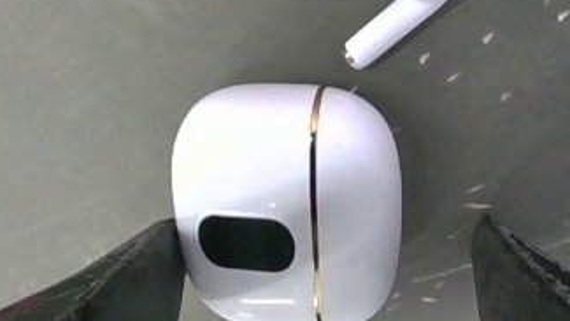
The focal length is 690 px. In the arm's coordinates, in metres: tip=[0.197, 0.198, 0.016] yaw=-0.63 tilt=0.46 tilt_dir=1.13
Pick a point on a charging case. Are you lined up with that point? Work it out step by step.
Charging case: pixel (285, 172)
Where the gripper would land: (328, 240)
Error right in the image ≈ -0.006 m
Error up in the image ≈ 0.024 m
Image right, in the arm's axes = (cos(yaw), sin(yaw)) = (cos(-0.63), sin(-0.63)) = (0.808, -0.589)
Image up, in the arm's axes = (-sin(yaw), cos(yaw)) = (0.589, 0.808)
Move = error right * image right + error up * image up = -0.006 * (0.808, -0.589) + 0.024 * (0.589, 0.808) = (0.009, 0.023) m
Goal = tip + move = (0.197, 0.198) + (0.009, 0.023) = (0.206, 0.221) m
Distance to move = sqrt(0.009^2 + 0.023^2) = 0.025 m
Lined up (within 0.02 m)? 0.025 >= 0.02, so no
